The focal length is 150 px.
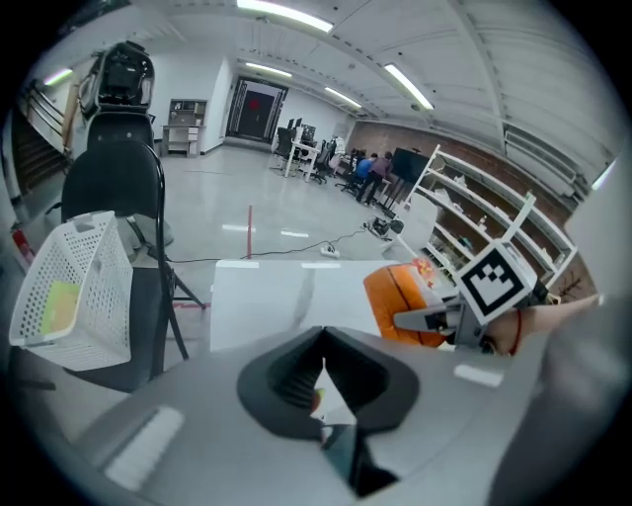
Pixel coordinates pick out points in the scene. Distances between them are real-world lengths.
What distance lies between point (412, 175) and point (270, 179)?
10.596 ft

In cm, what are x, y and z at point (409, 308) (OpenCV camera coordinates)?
(13.6, 8.6, 20.1)

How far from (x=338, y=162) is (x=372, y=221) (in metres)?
1.873

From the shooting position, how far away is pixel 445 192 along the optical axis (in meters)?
2.213

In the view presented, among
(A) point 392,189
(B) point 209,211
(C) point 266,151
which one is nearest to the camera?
(B) point 209,211

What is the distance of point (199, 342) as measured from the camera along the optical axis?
54.3cm

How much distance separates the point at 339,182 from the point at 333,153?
139.3cm

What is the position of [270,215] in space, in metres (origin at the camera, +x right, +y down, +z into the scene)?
(-0.573, -0.417, 1.615)

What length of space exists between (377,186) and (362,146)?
290.1 cm

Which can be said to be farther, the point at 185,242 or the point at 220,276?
the point at 185,242

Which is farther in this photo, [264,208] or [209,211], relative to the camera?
[264,208]

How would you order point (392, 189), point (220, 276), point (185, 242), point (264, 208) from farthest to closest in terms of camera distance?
1. point (392, 189)
2. point (264, 208)
3. point (185, 242)
4. point (220, 276)

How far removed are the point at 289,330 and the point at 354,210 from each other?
2.800 metres

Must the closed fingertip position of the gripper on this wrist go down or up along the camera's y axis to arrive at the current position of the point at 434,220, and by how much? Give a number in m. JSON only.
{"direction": "up", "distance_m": 0.334}

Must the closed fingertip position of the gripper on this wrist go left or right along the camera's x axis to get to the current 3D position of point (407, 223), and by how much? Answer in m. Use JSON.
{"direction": "right", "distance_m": 0.604}

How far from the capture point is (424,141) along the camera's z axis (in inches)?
115.71

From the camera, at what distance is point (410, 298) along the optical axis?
0.204 meters

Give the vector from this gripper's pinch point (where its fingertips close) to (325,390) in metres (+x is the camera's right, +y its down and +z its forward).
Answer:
(0.003, 0.288, 0.179)

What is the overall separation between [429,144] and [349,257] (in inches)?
157.18

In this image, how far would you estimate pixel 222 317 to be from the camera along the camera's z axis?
33.0 centimetres

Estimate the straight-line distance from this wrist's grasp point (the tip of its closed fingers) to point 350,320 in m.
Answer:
0.416

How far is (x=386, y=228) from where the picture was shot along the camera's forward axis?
2.393m

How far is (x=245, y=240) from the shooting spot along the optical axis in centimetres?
119.0

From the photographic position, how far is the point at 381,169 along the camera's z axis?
2.958 m

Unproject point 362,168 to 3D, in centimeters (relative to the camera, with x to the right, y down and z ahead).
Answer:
(108.7, -217.5, 347.4)

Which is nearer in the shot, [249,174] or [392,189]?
[249,174]

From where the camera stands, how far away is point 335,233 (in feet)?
6.035
